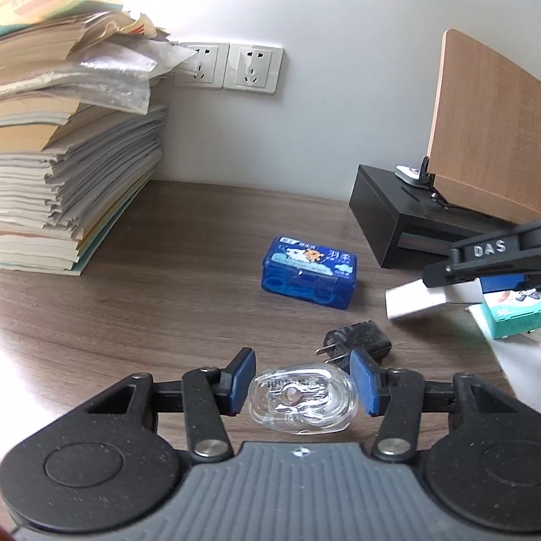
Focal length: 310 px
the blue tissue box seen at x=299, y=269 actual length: 8.7 cm
